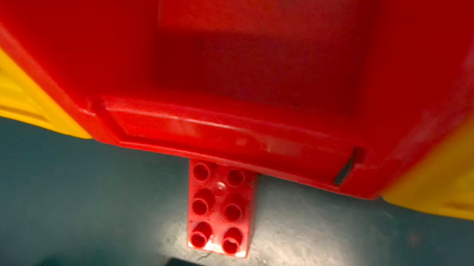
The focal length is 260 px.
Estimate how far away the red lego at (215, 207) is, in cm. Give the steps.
Actual span ≈ 3.0 cm
Edge pixels: (189, 205), (251, 212)
Span in pixels = √((251 − 189)² + (212 − 205)²) = 62 px
Distance = focal length × actual span / span in pixels = 260 × 3.0 / 62 = 12.6 cm
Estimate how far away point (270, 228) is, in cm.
14.4
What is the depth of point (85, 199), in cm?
16.3
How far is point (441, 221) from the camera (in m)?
0.126
